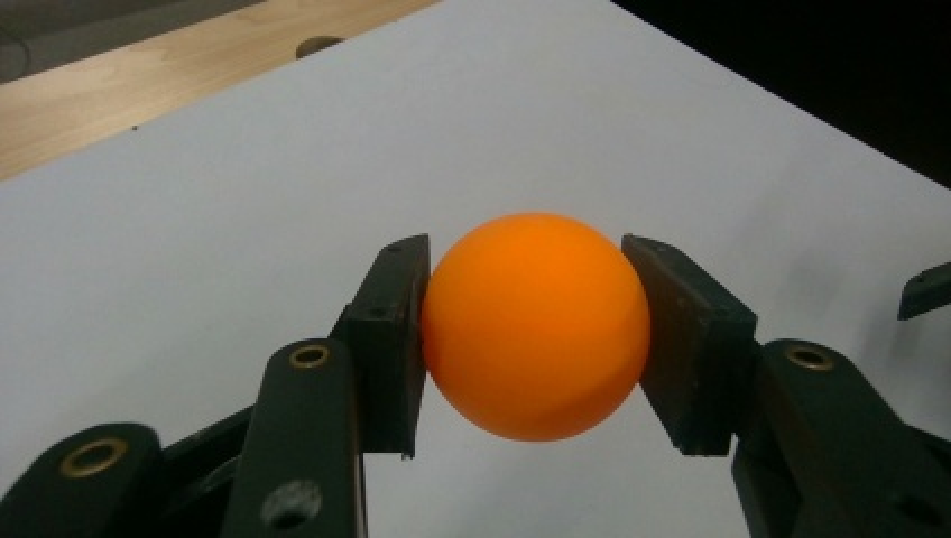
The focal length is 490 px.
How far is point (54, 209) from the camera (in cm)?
23.3
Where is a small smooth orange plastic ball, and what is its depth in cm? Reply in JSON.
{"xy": [537, 317], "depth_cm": 7.9}
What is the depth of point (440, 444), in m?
0.20
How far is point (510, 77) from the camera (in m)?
0.36
